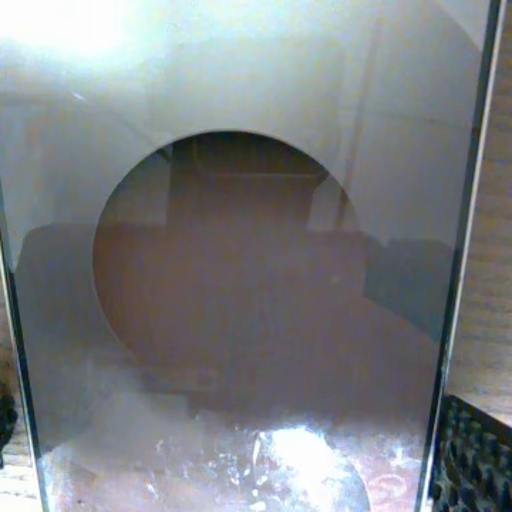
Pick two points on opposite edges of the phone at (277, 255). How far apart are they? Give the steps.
Actual span: about 8.7 cm
Edge pixels: (0, 255), (464, 255)
Span in the image = 464 - 0 = 464 px
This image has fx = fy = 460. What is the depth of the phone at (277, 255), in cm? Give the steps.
Depth = focal length * actual span / span in the image = 460 * 8.7 / 464 = 8.6 cm
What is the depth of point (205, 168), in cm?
8.1
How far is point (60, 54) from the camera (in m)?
0.076
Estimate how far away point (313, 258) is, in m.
0.086
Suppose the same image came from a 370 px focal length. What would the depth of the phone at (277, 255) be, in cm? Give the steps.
Depth = focal length * actual span / span in the image = 370 * 8.7 / 464 = 6.9 cm
